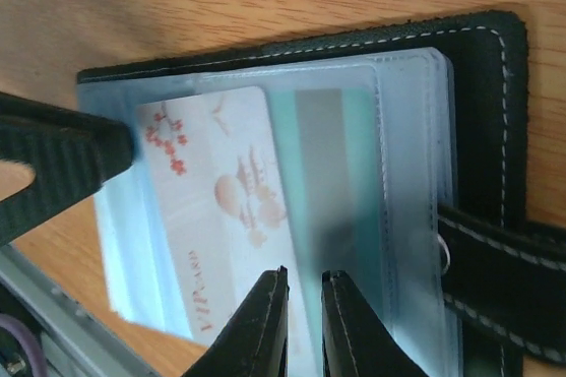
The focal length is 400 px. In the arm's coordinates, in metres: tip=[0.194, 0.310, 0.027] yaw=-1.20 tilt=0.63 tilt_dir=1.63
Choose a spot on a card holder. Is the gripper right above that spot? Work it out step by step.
Card holder: pixel (484, 43)
Where the gripper would land: (322, 275)
Error right in the image ≈ 0.031 m
Error up in the image ≈ 0.058 m
Image right, in the arm's axes = (cos(yaw), sin(yaw)) = (cos(-1.20), sin(-1.20)) = (0.362, -0.932)
Image up, in the arm's axes = (-sin(yaw), cos(yaw)) = (0.932, 0.362)
Move = error right × image right + error up × image up = 0.031 × (0.362, -0.932) + 0.058 × (0.932, 0.362) = (0.065, -0.008) m
Goal = tip + move = (0.194, 0.310) + (0.065, -0.008) = (0.259, 0.302) m
Length of the move = √(0.065² + (-0.008)²) = 0.065 m
Lined up (within 0.02 m)? 0.065 ≥ 0.02, so no
